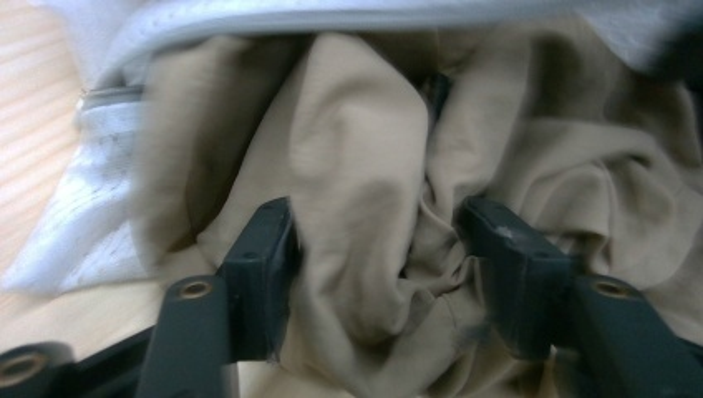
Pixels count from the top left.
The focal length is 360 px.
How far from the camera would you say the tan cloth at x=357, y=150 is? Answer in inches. 3.3 in
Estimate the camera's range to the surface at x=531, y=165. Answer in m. 0.097 m
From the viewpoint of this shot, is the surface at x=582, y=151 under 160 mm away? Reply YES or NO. YES
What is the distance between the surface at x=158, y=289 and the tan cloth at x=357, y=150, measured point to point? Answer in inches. 3.4 in
